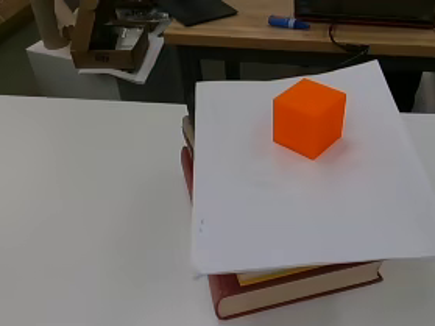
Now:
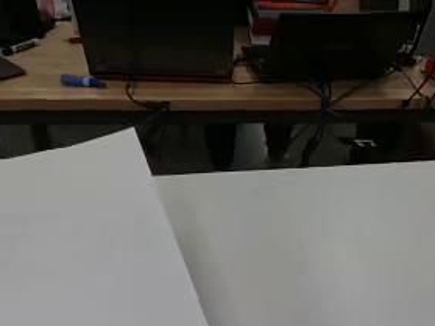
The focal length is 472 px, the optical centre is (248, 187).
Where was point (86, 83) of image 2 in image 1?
[291, 24]
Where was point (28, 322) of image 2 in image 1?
[311, 204]
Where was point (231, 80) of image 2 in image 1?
[434, 25]
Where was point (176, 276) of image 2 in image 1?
[429, 190]
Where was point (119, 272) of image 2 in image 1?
[377, 179]
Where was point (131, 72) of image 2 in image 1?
[334, 15]
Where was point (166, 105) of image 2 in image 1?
[365, 48]
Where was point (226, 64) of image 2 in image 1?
[432, 9]
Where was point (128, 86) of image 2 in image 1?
[331, 28]
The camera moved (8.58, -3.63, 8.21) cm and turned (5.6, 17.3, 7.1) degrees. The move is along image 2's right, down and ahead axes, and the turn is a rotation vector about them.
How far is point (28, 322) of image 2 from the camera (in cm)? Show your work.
In image 1: (311, 204)
Lens distortion: small
Without the rotation = (311, 204) rotated by (-5.6, -17.3, -7.1) degrees = (172, 252)
Shift in x = 172 − 28 = 144 px
Pixels from centre = 172 − 248 = -76 px
Depth = (focal length × move right − pixels from centre × move ahead) / shift = (472 × 8.58 − (-76) × 8.21) / 144 = (4049.76 − (-623.96)) / 144 = 4673.72 / 144 = 32.5 cm
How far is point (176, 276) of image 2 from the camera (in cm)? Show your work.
In image 1: (429, 190)
Lens distortion: small
Without the rotation = (429, 190) rotated by (-5.6, -17.3, -7.1) degrees = (281, 222)
Shift in x = 281 − 176 = 105 px
Pixels from centre = 281 − 248 = 33 px
Depth = (focal length × move right − pixels from centre × move ahead) / shift = (472 × 8.58 − 33 × 8.21) / 105 = (4049.76 − 270.93) / 105 = 3778.83 / 105 = 36.0 cm
